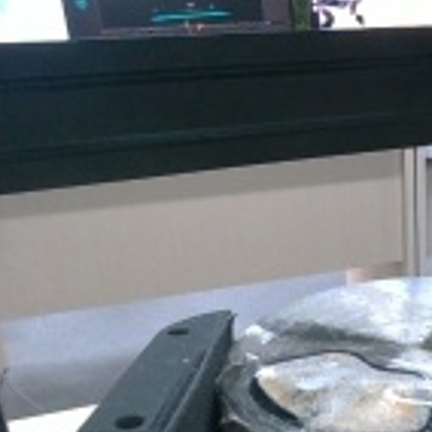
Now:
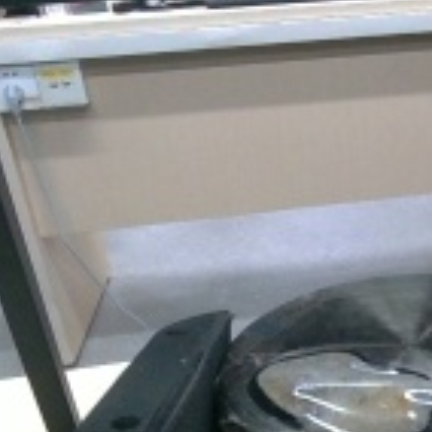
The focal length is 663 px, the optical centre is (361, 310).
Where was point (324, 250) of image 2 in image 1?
hidden
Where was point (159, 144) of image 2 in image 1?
[56, 239]
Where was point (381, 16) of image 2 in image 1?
hidden
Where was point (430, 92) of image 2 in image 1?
[306, 186]
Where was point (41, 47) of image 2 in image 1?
out of view
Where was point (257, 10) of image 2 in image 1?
hidden
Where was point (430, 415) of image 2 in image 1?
on the gripper
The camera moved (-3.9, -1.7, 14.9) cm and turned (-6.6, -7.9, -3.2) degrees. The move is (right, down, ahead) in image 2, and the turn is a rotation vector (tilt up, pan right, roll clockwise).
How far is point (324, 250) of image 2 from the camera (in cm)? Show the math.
In image 1: hidden, so can't triangulate
Depth by eye ≈ 222.2 cm
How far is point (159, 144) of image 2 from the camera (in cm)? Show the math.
In image 1: (56, 239)
Lens distortion: small
Without the rotation = (56, 239) rotated by (6.6, 7.9, 3.2) degrees = (162, 152)
Shift in y = 152 - 144 = 8 px, too small to triangulate
Depth by eye ≈ 137.1 cm
